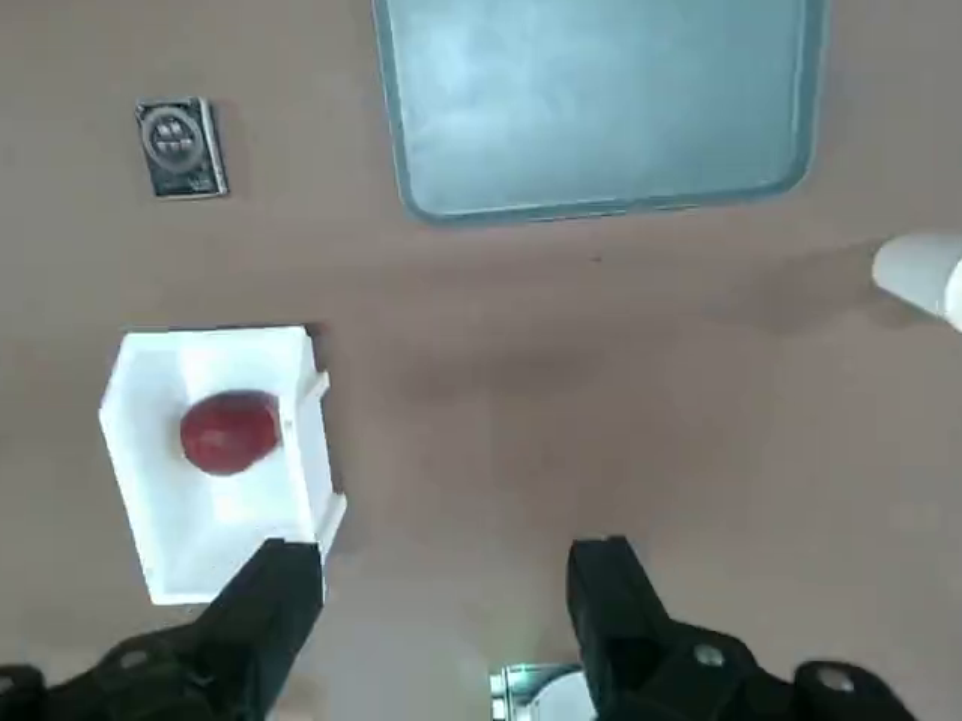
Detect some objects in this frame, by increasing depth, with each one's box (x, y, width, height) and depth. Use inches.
white plastic container: [873, 234, 89, 95], 18.2 in
black silver square box: [135, 96, 93, 104], 18.3 in
blue tray: [374, 0, 454, 222], 18.9 in
red fruit: [180, 391, 100, 85], 19.9 in
white plastic container: [99, 326, 247, 279], 22.3 in

